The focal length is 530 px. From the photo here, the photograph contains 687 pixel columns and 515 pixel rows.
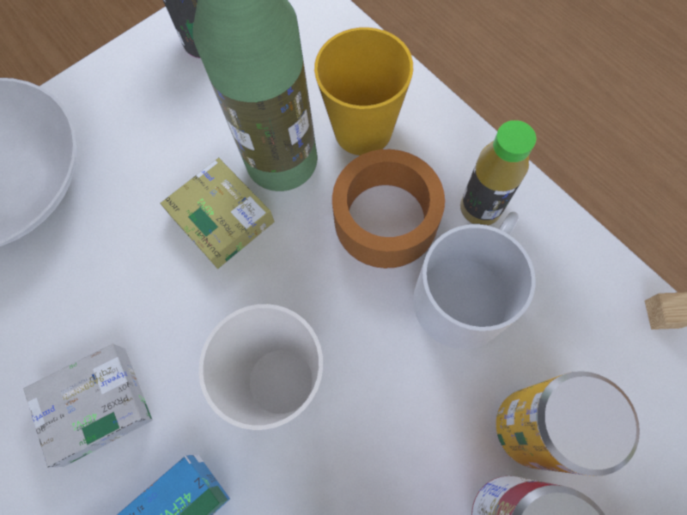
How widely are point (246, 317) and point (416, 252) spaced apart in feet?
0.573

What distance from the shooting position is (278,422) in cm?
36.6

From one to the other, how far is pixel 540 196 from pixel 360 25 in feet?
0.931

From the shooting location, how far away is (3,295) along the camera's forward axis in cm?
51.6

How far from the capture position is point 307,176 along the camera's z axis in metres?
0.540

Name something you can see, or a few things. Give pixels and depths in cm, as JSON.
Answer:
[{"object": "can", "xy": [569, 425], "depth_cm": 34.5}, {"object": "mug", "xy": [473, 284], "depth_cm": 50.1}, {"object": "block", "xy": [667, 311], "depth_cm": 46.3}, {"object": "box", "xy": [86, 406], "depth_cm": 45.0}]

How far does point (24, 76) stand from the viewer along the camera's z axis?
142.6cm

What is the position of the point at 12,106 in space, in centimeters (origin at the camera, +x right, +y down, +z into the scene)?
(-34.6, -15.9, 55.6)

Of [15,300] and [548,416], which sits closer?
[548,416]

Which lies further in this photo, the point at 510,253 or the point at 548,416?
the point at 510,253

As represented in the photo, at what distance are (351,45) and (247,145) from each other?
13.9cm

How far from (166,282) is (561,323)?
375mm

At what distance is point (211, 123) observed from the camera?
57.4 cm

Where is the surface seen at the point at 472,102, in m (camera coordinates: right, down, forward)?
(0.330, -0.395, 1.356)

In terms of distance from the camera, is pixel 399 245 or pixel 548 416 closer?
pixel 548 416

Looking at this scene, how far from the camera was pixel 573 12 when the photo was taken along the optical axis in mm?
1443

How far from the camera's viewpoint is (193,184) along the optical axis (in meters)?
0.517

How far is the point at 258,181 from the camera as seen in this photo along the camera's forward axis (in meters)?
0.538
